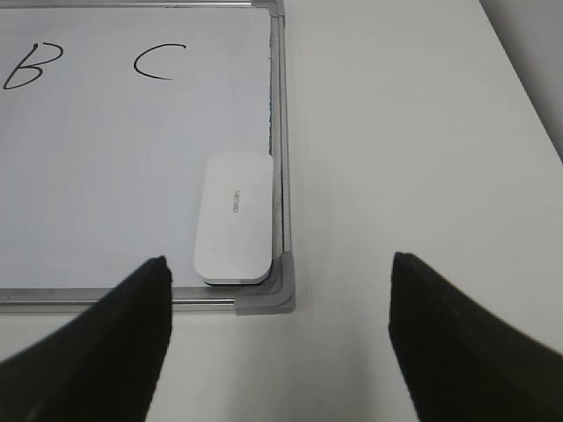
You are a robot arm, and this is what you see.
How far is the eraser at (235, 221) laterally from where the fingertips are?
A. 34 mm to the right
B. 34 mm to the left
B.
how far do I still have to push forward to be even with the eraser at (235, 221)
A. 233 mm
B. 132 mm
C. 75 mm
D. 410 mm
A.
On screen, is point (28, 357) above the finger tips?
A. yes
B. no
B.
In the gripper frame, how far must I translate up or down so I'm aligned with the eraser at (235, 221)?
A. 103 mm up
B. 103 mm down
B.
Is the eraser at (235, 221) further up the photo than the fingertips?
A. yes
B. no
A.
